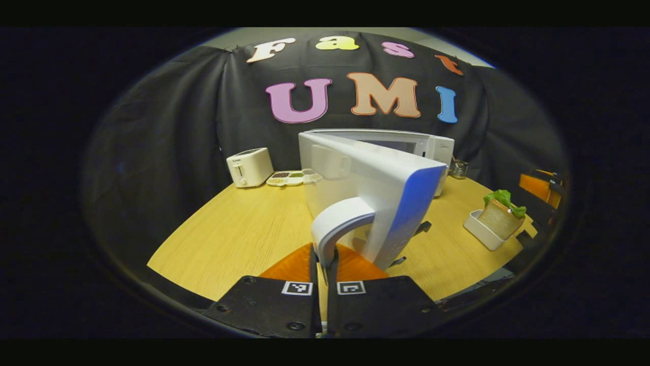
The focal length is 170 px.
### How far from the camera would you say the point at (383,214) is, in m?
0.097

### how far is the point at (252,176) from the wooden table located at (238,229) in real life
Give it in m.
0.280

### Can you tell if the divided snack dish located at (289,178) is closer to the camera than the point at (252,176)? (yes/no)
no

